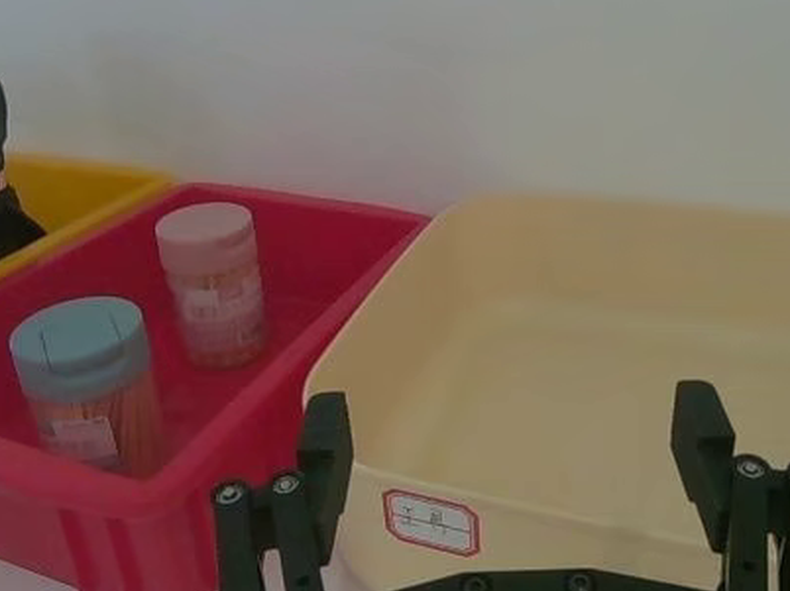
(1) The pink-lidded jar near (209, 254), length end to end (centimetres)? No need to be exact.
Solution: ~9 cm
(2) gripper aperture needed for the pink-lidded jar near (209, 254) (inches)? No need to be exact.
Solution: ~2 in
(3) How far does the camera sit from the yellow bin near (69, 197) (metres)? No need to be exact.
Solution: ~0.54 m
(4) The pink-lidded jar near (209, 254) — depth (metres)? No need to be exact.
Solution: ~0.40 m
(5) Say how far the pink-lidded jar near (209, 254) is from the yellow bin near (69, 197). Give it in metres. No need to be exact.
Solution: ~0.21 m
